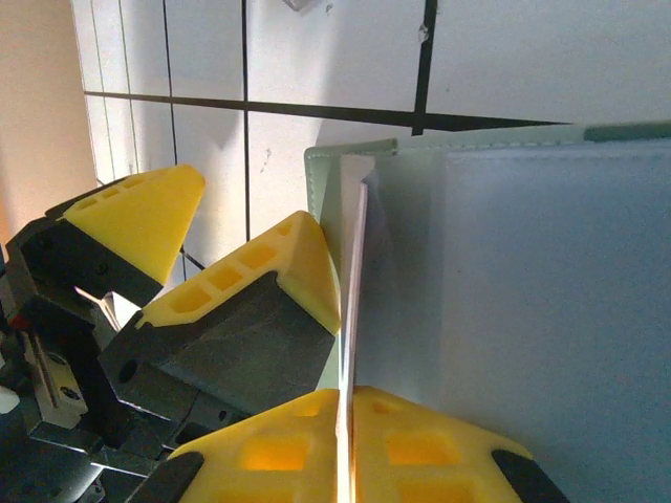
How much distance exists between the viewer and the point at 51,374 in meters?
0.126

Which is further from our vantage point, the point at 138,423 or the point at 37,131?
the point at 37,131

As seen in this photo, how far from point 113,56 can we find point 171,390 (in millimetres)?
346

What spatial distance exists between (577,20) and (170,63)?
0.232 m

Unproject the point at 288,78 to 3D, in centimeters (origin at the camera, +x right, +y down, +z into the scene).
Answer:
(-1.7, -6.6, 15.3)

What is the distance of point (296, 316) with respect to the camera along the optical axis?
0.117 metres

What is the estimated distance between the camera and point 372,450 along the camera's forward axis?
63mm

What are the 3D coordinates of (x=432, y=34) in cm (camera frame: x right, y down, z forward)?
(2.4, -5.5, 10.2)

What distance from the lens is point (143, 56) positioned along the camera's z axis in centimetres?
28.4

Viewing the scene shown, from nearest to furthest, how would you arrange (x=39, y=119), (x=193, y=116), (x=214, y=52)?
(x=214, y=52), (x=193, y=116), (x=39, y=119)

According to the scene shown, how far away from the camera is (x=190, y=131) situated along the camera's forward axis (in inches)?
9.42

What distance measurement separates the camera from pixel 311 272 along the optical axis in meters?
0.123

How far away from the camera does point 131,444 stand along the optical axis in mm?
119

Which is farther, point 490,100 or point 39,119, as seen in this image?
point 39,119

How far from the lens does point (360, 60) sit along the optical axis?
4.83 inches
